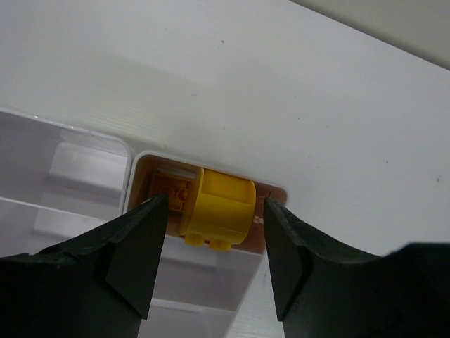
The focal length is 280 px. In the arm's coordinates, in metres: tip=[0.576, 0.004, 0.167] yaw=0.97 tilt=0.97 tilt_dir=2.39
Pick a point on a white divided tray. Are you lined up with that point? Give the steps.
White divided tray: at (65, 175)
Where the gripper would land, going straight down: (213, 202)
Error right in the picture ~ -0.119 m
Error up in the picture ~ 0.019 m
Picture right, in the arm's axes = (cos(yaw), sin(yaw)) = (cos(0.97), sin(0.97)) = (0.565, 0.825)
Picture up, in the arm's axes = (-sin(yaw), cos(yaw)) = (-0.825, 0.565)
Move = error right * picture right + error up * picture up = -0.119 * (0.565, 0.825) + 0.019 * (-0.825, 0.565) = (-0.083, -0.087) m
New position = tip + move = (0.576, 0.004) + (-0.083, -0.087) = (0.493, -0.083) m
Distance to move = sqrt((-0.083)**2 + (-0.087)**2) = 0.120 m
Lined up (within 0.02 m)? 0.120 >= 0.02, so no
